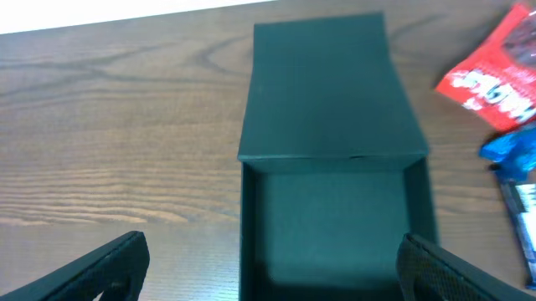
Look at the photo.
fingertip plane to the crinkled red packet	10.3 inches.
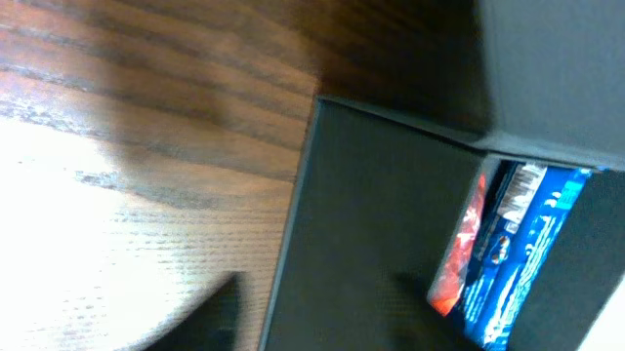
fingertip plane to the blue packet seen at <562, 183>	2.9 inches.
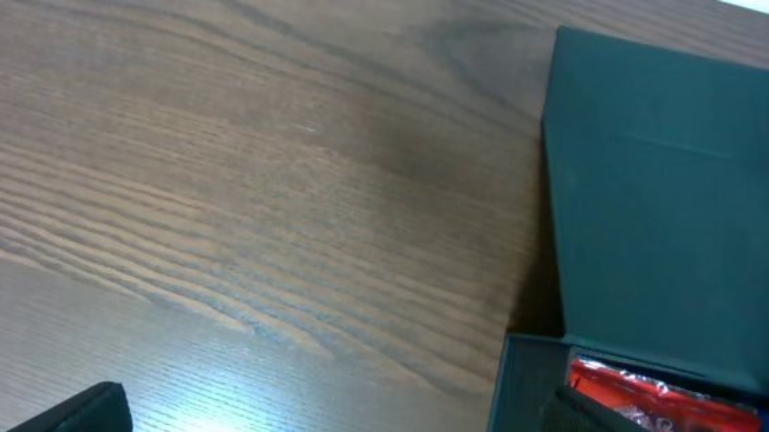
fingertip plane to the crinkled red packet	5.1 inches.
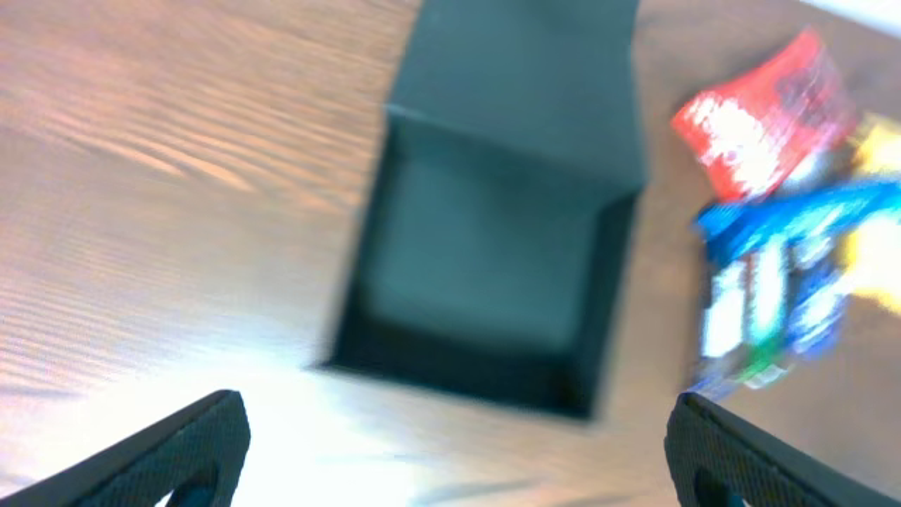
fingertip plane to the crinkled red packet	13.5 inches.
